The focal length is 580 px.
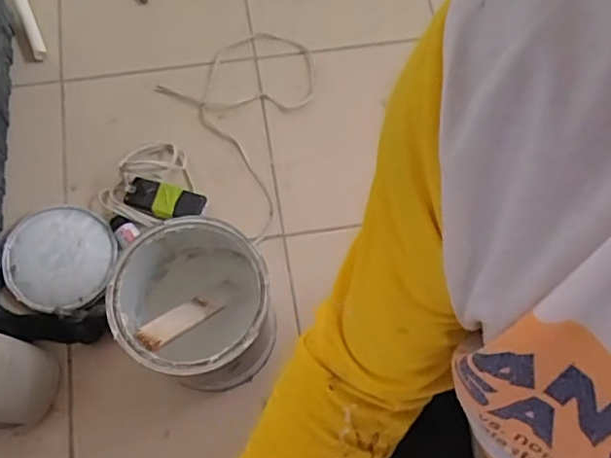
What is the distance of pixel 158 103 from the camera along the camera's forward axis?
91.6 cm

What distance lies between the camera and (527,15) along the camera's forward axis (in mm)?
183

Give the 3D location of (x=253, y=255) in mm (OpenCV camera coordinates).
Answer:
(-56, 28, 631)

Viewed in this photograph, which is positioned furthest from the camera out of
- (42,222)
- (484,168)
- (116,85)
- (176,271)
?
(116,85)

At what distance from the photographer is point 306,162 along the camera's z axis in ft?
2.947

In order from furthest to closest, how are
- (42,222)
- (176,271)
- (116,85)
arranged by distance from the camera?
(116,85) > (42,222) > (176,271)

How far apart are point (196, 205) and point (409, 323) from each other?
22.65 inches

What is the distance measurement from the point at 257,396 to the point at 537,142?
658mm

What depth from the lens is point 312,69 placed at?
955mm

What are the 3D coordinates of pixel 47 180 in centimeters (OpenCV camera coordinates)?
(-38.2, -7.2, 86.6)

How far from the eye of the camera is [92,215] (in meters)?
0.841

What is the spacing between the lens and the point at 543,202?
0.196 m

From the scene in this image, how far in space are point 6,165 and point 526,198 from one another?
2.768 feet

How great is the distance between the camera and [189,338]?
62.1cm

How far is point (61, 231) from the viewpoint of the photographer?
32.40 inches

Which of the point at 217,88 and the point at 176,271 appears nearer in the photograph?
the point at 176,271

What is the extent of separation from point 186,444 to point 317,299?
259 millimetres

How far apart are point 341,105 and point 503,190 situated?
75.6cm

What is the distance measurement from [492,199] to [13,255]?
77.8 cm

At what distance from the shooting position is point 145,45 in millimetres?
936

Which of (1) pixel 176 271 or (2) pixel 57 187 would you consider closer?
(1) pixel 176 271

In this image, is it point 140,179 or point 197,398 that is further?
point 140,179

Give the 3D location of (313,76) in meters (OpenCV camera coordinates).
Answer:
(0.014, -0.249, 0.951)
